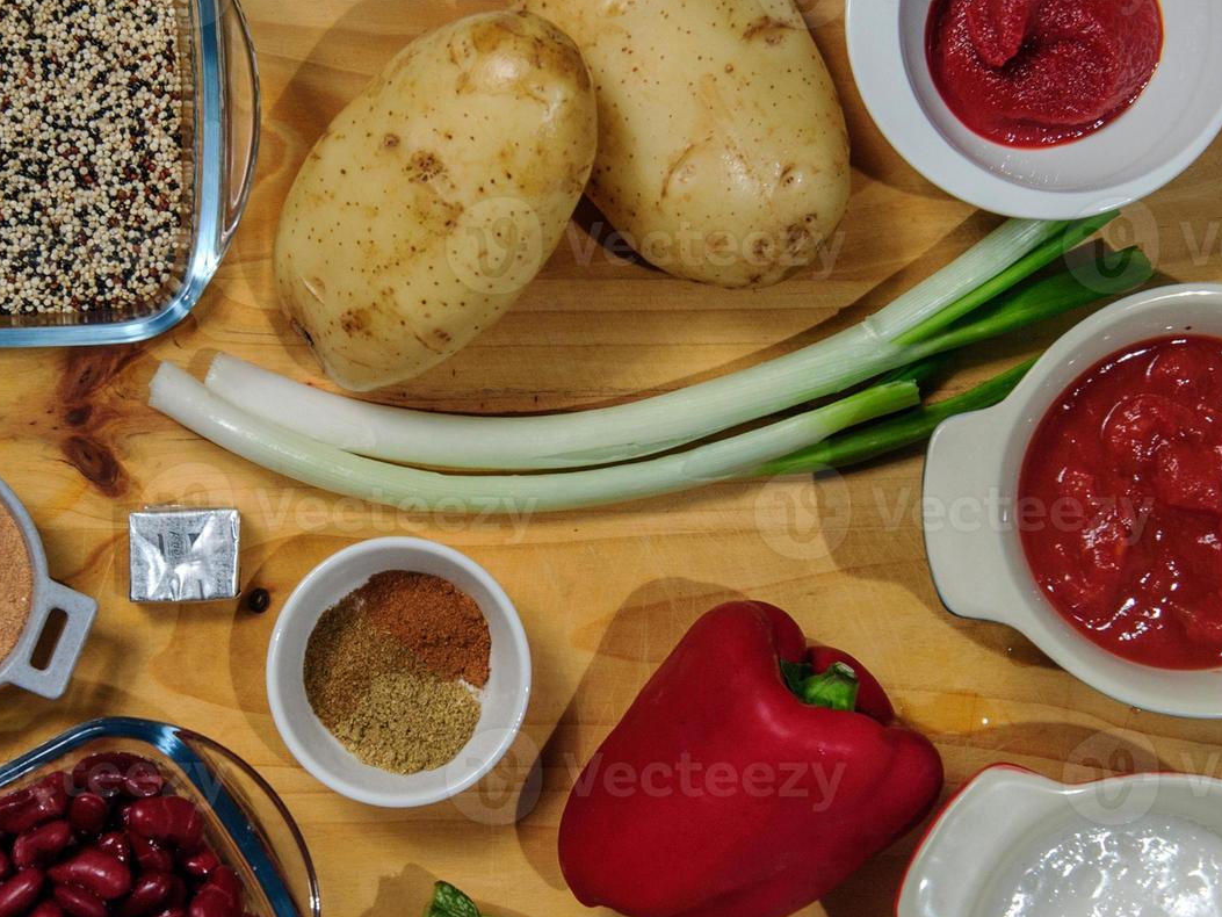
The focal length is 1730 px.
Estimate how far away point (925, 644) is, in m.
0.497
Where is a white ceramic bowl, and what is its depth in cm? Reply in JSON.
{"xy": [322, 739], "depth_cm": 47.4}
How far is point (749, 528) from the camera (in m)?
0.497
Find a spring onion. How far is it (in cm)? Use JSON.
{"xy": [665, 412], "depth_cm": 48.5}
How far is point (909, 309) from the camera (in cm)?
47.7
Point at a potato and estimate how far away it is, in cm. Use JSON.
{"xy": [434, 196], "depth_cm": 43.3}
